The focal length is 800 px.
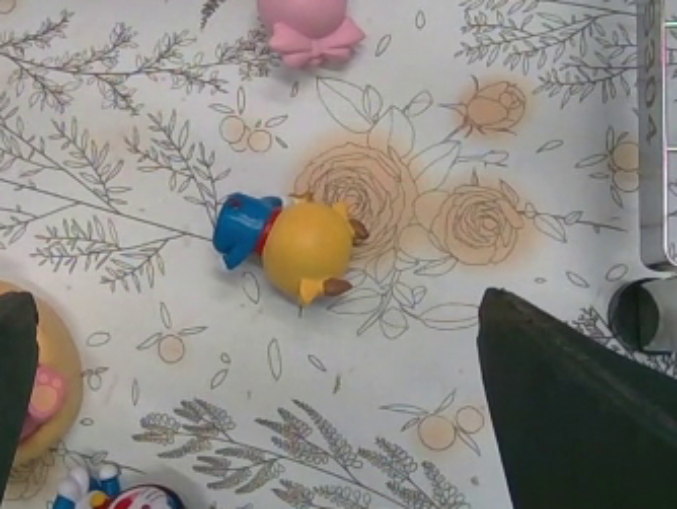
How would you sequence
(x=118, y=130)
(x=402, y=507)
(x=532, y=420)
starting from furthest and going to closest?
1. (x=118, y=130)
2. (x=402, y=507)
3. (x=532, y=420)

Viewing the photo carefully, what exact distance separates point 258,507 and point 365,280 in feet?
0.26

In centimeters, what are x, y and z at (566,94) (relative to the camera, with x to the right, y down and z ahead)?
(7.4, -5.2, 26.5)

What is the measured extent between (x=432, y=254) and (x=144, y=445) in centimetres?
11.2

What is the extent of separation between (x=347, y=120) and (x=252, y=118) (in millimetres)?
33

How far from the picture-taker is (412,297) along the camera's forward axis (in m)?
0.26

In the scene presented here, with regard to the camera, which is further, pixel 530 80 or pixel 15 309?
pixel 530 80

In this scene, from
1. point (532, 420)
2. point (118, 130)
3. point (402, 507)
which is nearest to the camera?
point (532, 420)

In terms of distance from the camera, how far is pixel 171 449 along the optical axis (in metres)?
0.26

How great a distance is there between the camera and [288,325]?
0.857 ft

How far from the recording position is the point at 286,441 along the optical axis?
25.7 centimetres

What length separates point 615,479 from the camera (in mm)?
96

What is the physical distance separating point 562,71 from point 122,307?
16.6 centimetres

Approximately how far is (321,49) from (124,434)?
14.2cm

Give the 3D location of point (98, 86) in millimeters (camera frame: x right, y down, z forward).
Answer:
(-86, -60, 275)

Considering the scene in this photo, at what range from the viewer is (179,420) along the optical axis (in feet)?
0.85

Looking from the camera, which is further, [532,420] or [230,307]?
[230,307]

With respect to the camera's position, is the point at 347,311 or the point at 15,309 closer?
the point at 15,309

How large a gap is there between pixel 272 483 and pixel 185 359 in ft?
0.16

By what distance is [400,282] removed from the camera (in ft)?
0.86

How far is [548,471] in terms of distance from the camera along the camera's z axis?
11.7 centimetres

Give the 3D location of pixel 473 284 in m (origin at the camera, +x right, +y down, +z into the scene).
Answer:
(0.042, 0.009, 0.259)

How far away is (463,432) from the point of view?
0.834 ft
